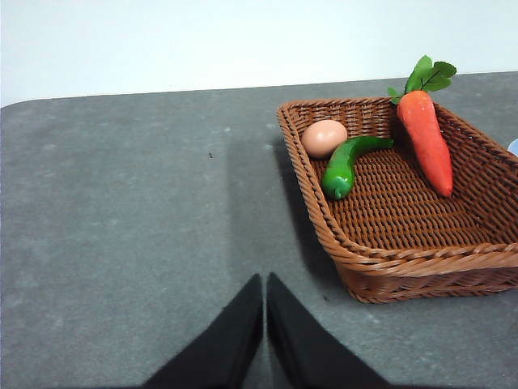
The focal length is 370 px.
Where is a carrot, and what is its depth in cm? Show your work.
Position in the image: (416, 111)
Opposite edges: (415, 148), (442, 139)
Size in the image = √((442 - 415)² + (148 - 139)²) = 28 px
Actual size ≈ 2.9 cm
Depth = focal length × actual size / size in the image = 370 × 2.9 / 28 = 38.3 cm
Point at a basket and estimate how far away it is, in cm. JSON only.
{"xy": [400, 242], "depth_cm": 31.1}
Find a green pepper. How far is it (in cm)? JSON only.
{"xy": [338, 178], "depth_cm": 34.5}
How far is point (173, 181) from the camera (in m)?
0.422
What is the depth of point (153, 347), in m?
0.243
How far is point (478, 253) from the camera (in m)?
0.219
